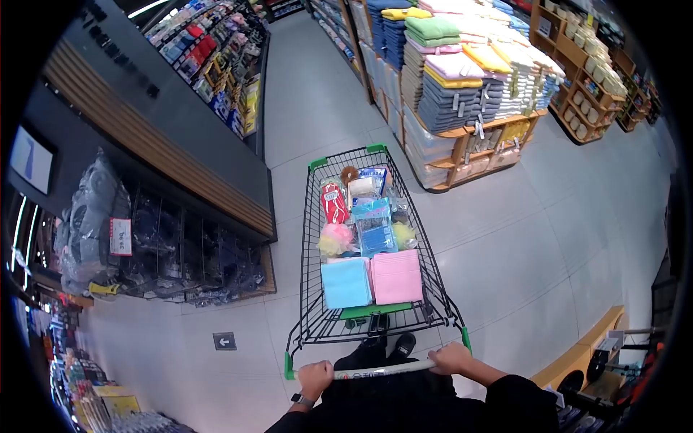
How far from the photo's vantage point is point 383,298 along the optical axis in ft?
2.52

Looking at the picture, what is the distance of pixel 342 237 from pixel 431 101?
710mm

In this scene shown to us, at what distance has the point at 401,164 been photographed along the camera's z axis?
169.1cm

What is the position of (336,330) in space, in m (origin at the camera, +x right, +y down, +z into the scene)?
(-0.042, 0.580, 1.121)

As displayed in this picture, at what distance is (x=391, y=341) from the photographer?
1.23m

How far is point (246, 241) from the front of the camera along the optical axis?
1.44 metres

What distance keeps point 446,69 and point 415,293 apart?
85.8 cm

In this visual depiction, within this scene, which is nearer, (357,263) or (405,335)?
(357,263)

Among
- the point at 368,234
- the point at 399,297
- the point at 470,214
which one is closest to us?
the point at 399,297

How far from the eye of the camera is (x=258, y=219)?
152.1 cm

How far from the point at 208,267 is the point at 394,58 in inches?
59.93

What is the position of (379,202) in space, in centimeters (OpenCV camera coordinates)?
(13.9, -9.0, 87.5)

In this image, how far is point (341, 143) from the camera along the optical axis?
6.430ft

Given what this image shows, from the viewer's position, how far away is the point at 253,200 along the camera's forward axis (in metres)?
1.58

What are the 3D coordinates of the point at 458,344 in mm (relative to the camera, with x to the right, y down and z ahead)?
(277, 293, 435)

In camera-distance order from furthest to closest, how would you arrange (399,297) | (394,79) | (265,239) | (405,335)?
(265,239) → (405,335) → (394,79) → (399,297)

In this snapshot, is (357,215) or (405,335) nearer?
(357,215)

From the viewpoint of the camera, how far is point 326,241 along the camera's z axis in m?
0.84

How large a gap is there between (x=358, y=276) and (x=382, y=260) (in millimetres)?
108

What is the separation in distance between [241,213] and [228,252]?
0.27 metres

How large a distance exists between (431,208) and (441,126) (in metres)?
0.69

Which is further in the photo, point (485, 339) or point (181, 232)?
point (485, 339)

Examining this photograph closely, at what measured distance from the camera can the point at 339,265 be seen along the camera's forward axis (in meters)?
0.84
